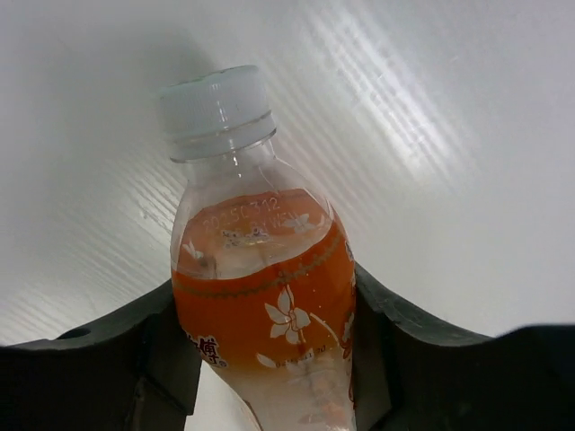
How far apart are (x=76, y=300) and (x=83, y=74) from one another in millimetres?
104

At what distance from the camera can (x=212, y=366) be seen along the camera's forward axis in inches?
3.96

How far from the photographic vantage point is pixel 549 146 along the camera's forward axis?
0.544ft

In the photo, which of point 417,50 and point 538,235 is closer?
point 417,50

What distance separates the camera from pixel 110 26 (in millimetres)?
124

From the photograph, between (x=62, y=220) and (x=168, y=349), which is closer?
(x=168, y=349)

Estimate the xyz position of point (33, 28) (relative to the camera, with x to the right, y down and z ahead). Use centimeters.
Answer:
(-8.8, -6.5, 12.1)

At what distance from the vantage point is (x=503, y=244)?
18.8cm

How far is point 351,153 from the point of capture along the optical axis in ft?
0.509

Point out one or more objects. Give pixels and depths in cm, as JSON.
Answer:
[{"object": "white cap", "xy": [216, 103], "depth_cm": 10.7}]

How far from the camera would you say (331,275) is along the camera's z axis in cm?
9.6

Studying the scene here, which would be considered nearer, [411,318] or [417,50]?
[411,318]

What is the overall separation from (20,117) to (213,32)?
0.261 feet

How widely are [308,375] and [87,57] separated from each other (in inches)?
5.20

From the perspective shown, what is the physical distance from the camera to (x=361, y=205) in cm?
16.7

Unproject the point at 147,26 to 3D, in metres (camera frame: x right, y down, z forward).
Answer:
(-0.050, -0.068, 0.125)

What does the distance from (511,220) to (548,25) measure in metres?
0.089

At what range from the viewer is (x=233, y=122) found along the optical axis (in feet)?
0.358
